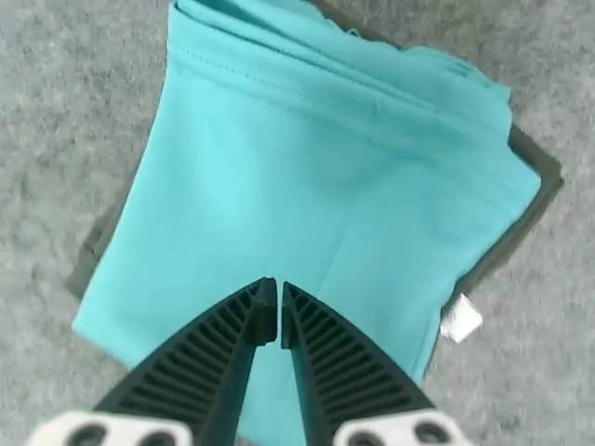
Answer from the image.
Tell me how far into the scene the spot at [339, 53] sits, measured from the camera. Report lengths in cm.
16.0 centimetres

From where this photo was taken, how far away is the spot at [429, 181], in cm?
16.5 centimetres

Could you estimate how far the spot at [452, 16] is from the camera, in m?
0.221 metres

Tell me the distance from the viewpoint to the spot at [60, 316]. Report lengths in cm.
24.6 centimetres

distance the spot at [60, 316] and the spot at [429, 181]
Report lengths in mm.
217 millimetres

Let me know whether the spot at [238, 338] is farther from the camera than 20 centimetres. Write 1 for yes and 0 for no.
0

